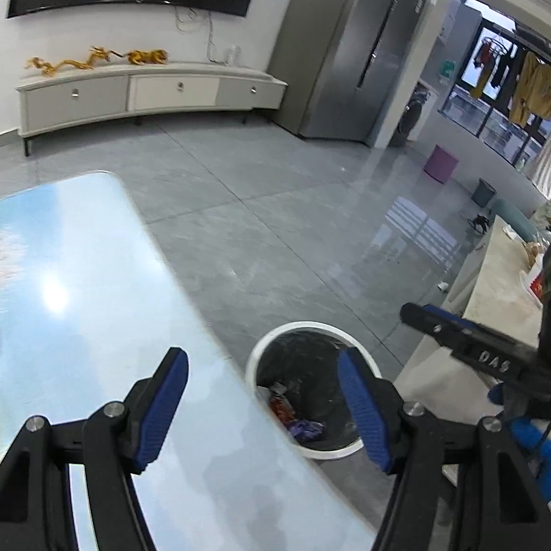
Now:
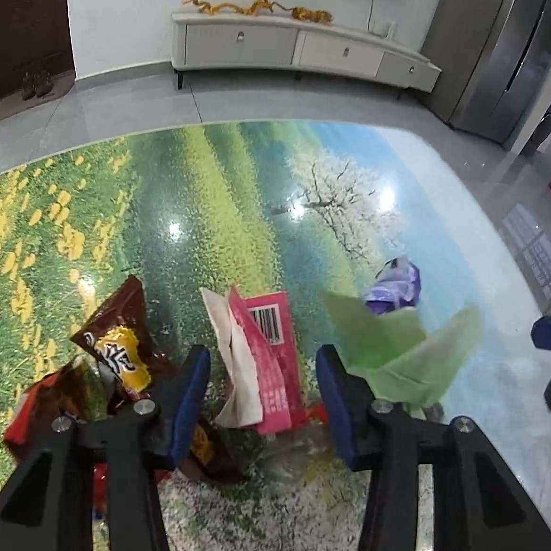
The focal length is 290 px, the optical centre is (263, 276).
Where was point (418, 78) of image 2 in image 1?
[262, 97]
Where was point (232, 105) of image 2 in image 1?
[68, 165]
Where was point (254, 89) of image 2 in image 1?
[93, 143]
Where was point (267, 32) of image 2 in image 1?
[100, 83]
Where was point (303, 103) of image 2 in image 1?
[136, 148]
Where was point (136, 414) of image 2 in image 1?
on the gripper
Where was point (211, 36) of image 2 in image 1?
[49, 98]
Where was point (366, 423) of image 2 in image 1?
on the gripper
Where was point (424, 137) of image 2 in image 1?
[266, 154]
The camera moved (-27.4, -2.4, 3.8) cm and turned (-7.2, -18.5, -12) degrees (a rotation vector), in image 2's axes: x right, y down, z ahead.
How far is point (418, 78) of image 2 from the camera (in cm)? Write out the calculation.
In image 1: (262, 97)
Lens distortion: too large to triangulate
Depth by eye ≈ 151.5 cm
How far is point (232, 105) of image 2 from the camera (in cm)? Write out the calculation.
In image 1: (68, 165)
Lens distortion: too large to triangulate
Depth by eye ≈ 120.0 cm
